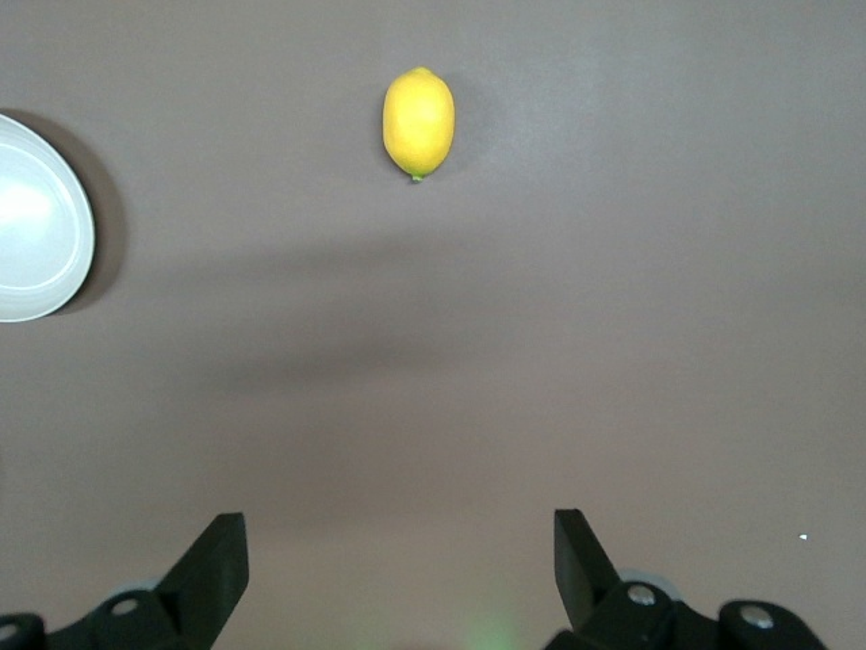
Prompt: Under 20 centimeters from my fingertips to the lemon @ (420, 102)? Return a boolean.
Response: false

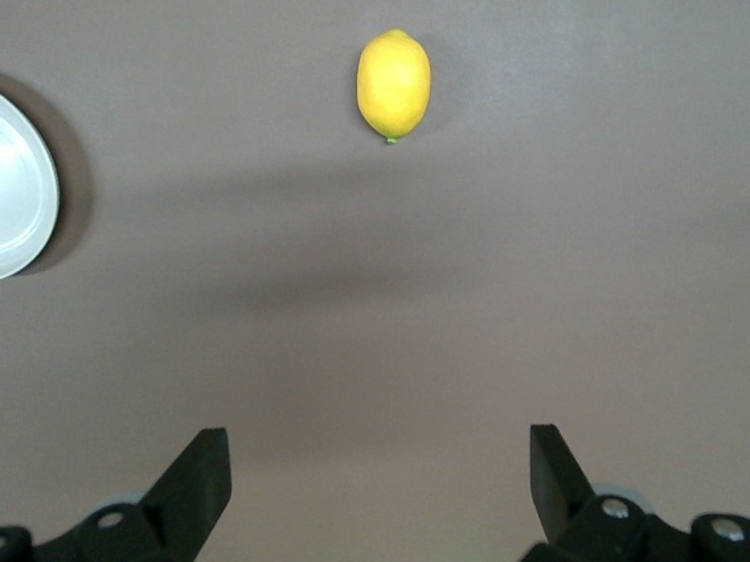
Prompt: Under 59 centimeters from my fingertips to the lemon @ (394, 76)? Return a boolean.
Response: true

